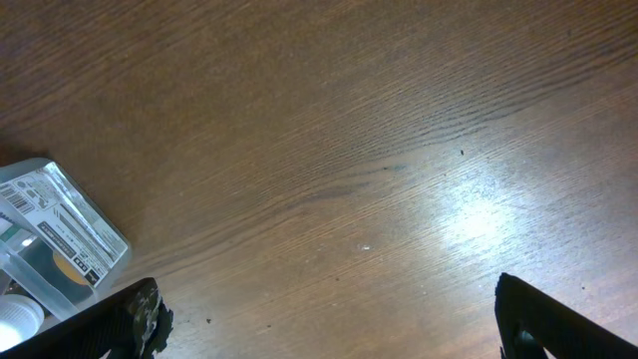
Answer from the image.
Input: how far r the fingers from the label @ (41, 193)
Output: I estimate 23.8 centimetres.
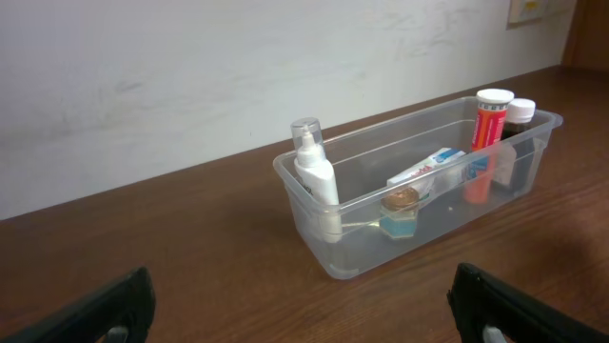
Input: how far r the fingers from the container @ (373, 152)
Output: I estimate 33.5 centimetres.
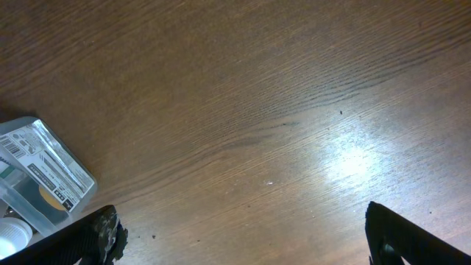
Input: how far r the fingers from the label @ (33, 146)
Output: I estimate 23.8 centimetres.
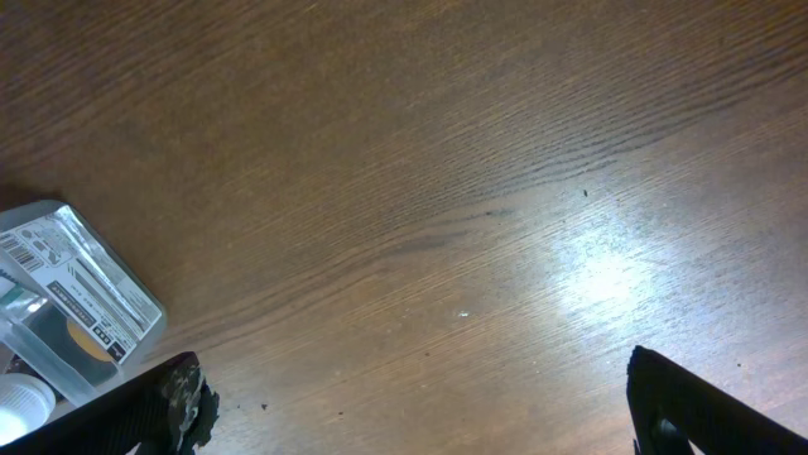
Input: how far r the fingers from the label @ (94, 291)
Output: I estimate 23.0 centimetres.
